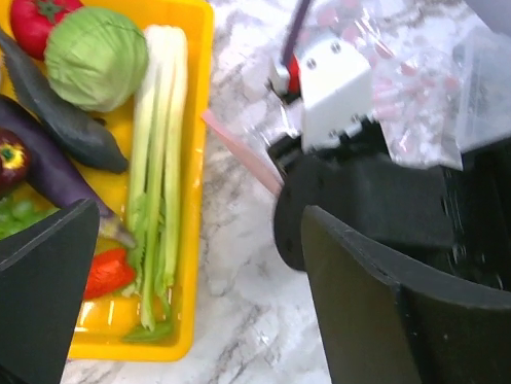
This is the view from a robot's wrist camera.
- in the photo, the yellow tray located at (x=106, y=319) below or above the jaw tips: below
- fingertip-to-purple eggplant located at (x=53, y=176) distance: 27cm
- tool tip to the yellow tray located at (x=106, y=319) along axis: 5cm
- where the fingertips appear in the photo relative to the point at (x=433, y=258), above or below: above
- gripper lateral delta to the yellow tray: 10cm to the left
